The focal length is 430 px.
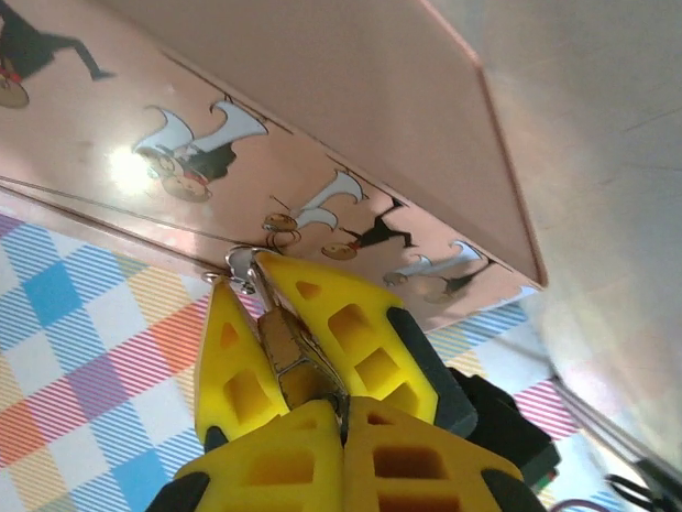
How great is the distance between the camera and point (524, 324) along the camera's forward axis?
2.065ft

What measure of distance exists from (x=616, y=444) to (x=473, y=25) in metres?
0.440

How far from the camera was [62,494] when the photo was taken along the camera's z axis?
713 millimetres

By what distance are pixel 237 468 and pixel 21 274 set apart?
850mm

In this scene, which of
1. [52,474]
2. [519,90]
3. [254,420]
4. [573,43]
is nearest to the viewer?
[254,420]

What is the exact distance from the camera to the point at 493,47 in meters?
0.255

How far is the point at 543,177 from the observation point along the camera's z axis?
28.4cm

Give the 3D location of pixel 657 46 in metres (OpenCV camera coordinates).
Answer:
(0.107, -0.071, 0.147)

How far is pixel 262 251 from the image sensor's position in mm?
114

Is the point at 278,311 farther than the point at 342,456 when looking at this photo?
Yes

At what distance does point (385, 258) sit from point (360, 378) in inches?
1.67

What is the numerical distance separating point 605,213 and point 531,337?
441 millimetres

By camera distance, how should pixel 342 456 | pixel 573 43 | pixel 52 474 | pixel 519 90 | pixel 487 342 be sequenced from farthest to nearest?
pixel 52 474
pixel 487 342
pixel 519 90
pixel 573 43
pixel 342 456

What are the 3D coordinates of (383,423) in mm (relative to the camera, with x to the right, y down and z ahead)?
(8, 31, 78)

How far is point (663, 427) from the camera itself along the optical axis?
1.022ft

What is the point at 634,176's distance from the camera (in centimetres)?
19.4

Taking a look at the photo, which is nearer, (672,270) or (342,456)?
(342,456)

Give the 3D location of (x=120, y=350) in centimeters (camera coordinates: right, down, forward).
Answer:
(-36.3, 15.6, 70.0)

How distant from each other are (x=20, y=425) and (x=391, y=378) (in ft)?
2.877

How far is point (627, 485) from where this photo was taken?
386 mm

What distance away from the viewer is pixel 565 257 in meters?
0.320

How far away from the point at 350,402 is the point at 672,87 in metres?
0.156

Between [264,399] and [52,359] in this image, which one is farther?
[52,359]
